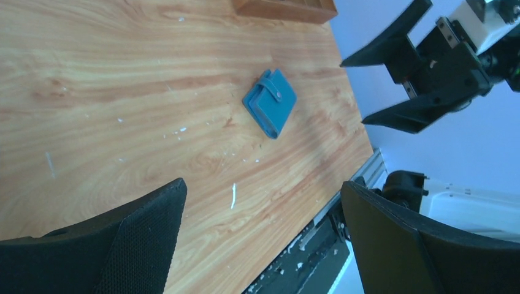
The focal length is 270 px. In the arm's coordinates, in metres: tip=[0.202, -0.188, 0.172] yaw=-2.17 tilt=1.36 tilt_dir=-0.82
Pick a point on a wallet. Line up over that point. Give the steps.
Wallet: at (270, 100)
Where the gripper would land: (140, 211)
Gap right in the image ≈ 0.153 m
Gap up in the image ≈ 0.189 m
Image right, in the arm's axes = (cos(yaw), sin(yaw)) = (cos(-2.17), sin(-2.17)) = (-0.564, -0.826)
Image up, in the arm's axes = (-sin(yaw), cos(yaw)) = (0.826, -0.564)
Move = gap right × image right + gap up × image up = 0.153 × (-0.564, -0.826) + 0.189 × (0.826, -0.564) = (0.070, -0.233) m
Goal = tip + move = (0.202, -0.188) + (0.070, -0.233) = (0.272, -0.421) m
Distance to move = √(0.070² + (-0.233)²) = 0.243 m
Lined up already (within 0.02 m)? 0.243 ≥ 0.02, so no
